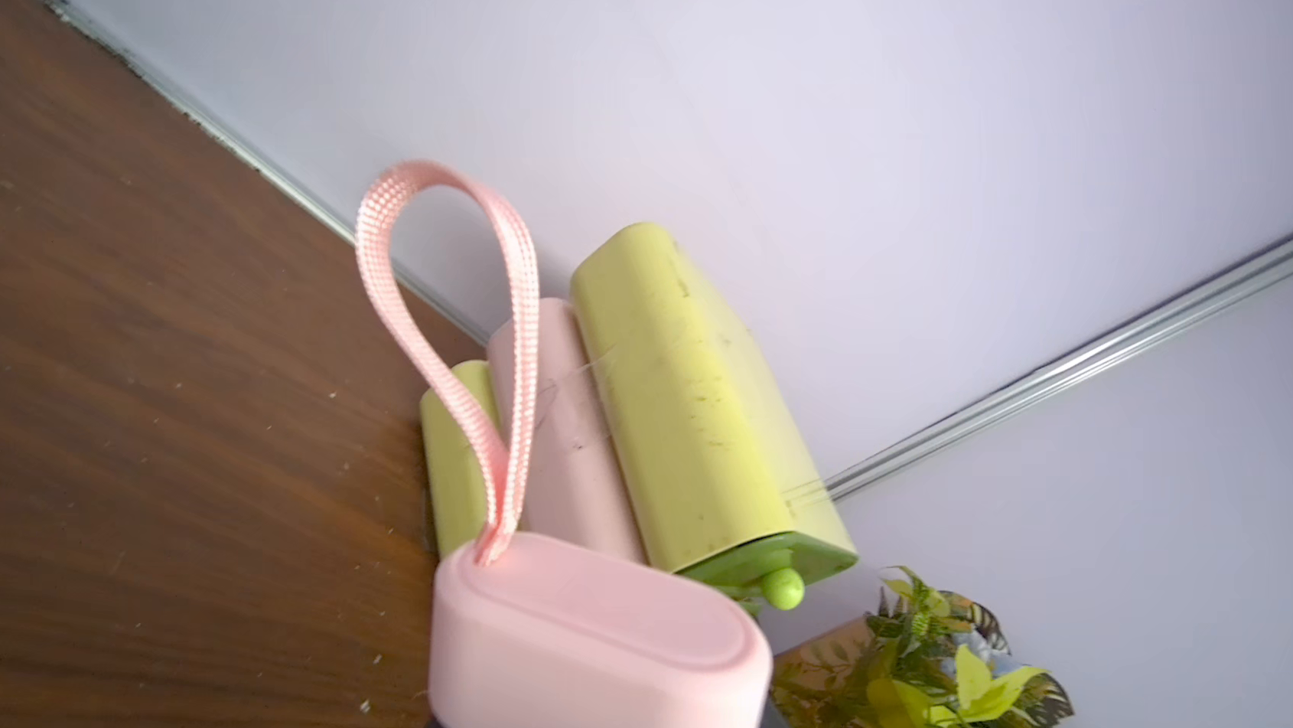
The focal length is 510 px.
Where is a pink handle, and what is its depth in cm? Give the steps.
Position in the image: (405, 178)
Endpoints: (406, 161), (528, 460)
Size in pixels = √((528 - 406)² + (460 - 161)²) = 323 px
Physical size ≈ 5.2 cm
Distance from the camera = focal length × physical size / size in pixels = 510 × 5.2 / 323 = 8.2 cm
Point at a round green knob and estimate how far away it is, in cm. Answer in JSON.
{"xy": [782, 584], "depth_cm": 28.9}
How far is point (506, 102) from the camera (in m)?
0.443
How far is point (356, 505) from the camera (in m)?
0.322
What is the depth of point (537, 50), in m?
0.418
